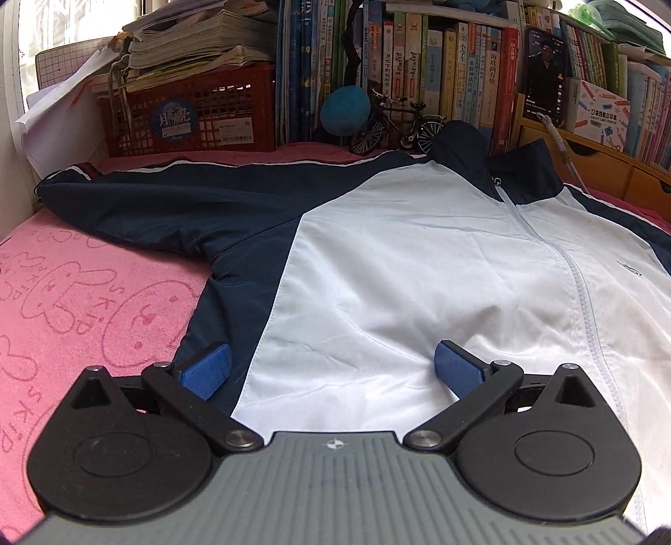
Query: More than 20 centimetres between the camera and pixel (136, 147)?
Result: yes
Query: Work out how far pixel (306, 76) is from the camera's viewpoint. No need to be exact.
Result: The range from the camera to pixel (306, 76) is 38 centimetres.
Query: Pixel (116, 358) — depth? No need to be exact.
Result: Pixel (116, 358) appears at a camera distance of 14 centimetres.
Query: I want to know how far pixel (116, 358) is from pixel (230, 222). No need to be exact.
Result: As the crow flies, pixel (116, 358) to pixel (230, 222) is 12 centimetres.
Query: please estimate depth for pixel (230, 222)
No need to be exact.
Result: Pixel (230, 222) sits 22 centimetres from the camera.
